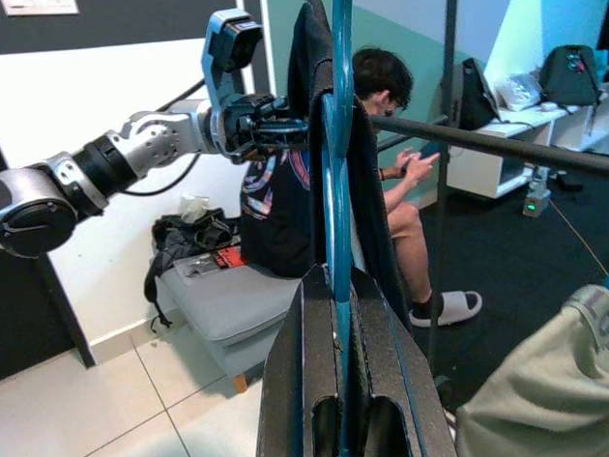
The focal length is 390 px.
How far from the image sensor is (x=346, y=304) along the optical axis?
0.274 feet

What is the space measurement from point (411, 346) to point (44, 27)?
118.7 centimetres

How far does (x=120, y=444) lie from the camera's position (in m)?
1.011

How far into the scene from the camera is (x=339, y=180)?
0.311 ft

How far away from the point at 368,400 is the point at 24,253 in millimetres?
370

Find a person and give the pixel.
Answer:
(403, 220)

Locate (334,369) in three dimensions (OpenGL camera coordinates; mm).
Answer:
(5, -25, -69)

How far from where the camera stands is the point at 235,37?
30.9 cm

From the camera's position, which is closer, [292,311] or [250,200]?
[292,311]

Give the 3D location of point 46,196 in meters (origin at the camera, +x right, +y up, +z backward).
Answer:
(-0.220, 0.027, -0.329)

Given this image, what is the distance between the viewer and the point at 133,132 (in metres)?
0.373

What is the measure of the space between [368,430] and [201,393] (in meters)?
1.197

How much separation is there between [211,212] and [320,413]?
119.0cm

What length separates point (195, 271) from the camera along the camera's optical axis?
1115 mm

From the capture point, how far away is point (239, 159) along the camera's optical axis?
37.8 centimetres

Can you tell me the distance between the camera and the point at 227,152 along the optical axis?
1.218ft

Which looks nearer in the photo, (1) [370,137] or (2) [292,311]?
(2) [292,311]

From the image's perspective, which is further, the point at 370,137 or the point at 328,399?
the point at 370,137
